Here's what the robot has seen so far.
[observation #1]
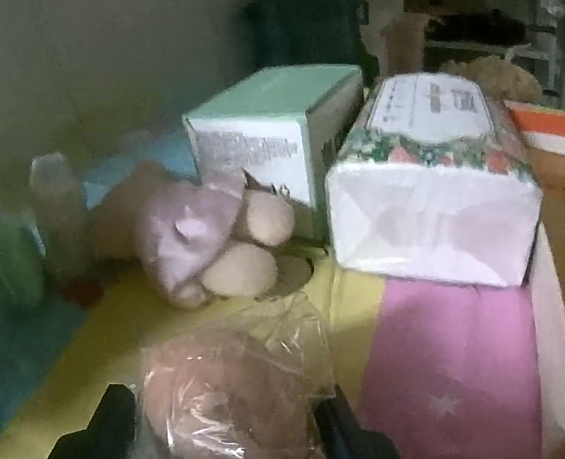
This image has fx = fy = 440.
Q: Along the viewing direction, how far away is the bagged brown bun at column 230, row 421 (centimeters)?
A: 8.7 cm
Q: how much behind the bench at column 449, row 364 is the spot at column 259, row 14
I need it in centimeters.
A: 77.3 cm
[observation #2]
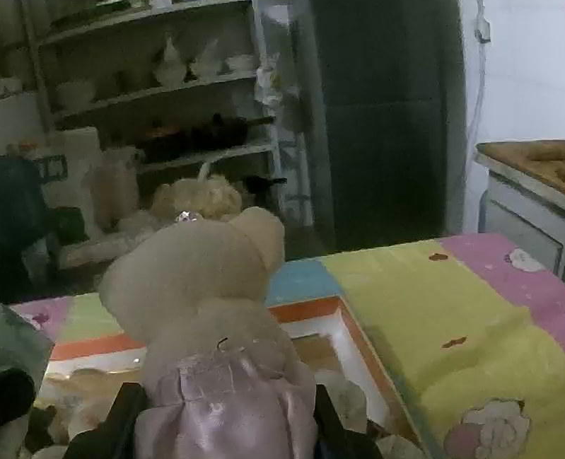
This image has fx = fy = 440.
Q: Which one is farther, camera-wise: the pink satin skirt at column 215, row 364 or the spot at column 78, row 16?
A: the spot at column 78, row 16
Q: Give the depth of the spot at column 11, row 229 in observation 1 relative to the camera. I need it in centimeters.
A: 18.9 cm
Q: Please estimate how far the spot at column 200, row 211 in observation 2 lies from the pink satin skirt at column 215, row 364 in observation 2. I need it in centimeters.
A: 114.5 cm
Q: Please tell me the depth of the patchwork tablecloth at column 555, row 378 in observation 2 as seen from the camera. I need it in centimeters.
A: 24.2 cm
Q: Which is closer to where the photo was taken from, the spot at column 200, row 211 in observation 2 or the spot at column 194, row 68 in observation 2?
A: the spot at column 200, row 211 in observation 2
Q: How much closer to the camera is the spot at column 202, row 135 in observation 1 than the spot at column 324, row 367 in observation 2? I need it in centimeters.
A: 8.1 cm
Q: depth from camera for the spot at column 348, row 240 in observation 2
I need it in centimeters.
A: 203.0 cm
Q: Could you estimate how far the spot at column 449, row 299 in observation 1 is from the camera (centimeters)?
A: 16.9 cm
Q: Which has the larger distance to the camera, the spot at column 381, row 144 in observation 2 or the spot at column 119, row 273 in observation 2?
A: the spot at column 381, row 144 in observation 2
